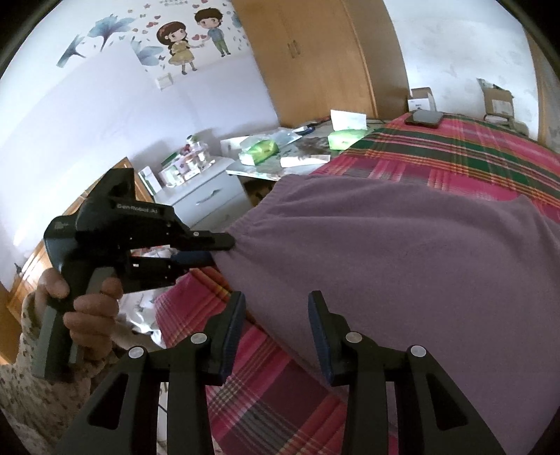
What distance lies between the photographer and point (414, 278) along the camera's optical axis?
12.8 centimetres

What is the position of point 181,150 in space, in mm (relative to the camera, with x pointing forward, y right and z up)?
(1124, -588, 541)

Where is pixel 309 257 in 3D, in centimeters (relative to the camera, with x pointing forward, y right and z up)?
(16.9, 2.5, -1.4)

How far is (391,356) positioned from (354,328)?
0.056 metres

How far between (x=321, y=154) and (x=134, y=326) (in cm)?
78.3

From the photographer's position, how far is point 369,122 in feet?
2.635

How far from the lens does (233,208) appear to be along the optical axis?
1044 mm

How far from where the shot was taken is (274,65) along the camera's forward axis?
107.9 centimetres

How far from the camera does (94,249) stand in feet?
0.420

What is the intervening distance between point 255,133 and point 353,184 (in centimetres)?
145.8

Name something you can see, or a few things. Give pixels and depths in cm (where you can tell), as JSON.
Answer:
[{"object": "cluttered counter", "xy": [298, 147], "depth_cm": 78.6}, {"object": "dark phone", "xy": [424, 118], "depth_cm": 34.9}, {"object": "purple garment", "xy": [402, 252], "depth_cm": 14.4}, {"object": "patterned sleeve", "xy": [25, 377]}]

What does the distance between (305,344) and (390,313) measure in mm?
58

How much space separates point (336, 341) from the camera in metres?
0.077

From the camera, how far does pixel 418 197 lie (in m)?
0.170

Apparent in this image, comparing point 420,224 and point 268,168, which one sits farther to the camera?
point 268,168

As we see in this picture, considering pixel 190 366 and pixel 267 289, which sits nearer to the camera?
pixel 190 366

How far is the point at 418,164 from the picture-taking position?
0.784 feet

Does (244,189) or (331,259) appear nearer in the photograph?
(331,259)
